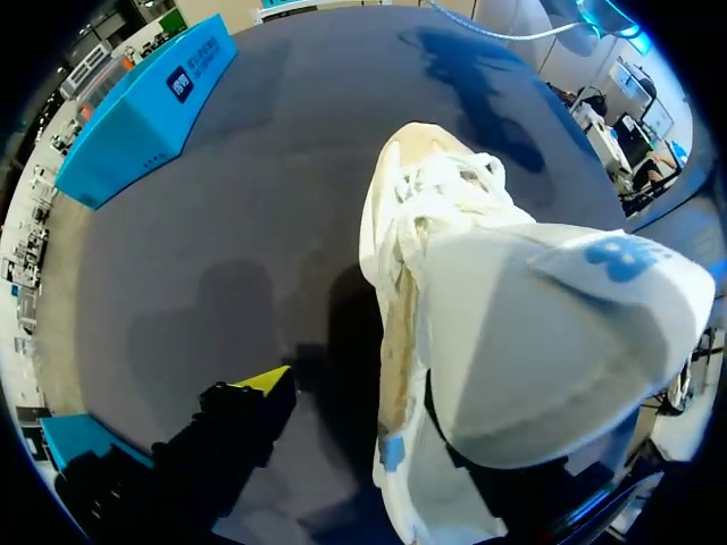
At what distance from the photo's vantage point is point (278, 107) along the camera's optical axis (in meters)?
0.232

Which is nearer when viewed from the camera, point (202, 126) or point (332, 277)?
point (332, 277)

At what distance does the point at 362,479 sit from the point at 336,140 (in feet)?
1.023

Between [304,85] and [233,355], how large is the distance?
333 millimetres

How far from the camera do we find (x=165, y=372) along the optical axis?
6.68 inches

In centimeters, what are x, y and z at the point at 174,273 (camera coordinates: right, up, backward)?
(-19.2, 0.5, -19.1)

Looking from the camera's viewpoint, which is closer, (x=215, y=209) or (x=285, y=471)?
(x=285, y=471)

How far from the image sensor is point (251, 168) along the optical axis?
21.1 cm

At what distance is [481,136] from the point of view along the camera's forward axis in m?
0.208

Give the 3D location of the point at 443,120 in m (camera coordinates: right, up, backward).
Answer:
(0.091, 0.175, -0.214)

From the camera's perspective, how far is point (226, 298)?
18.3 centimetres

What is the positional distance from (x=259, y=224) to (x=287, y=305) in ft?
0.259

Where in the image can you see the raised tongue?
[545, 342]

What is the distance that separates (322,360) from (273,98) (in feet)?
1.057

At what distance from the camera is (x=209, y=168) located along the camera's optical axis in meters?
0.217

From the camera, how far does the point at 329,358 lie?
0.170 meters

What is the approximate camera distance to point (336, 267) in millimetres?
184
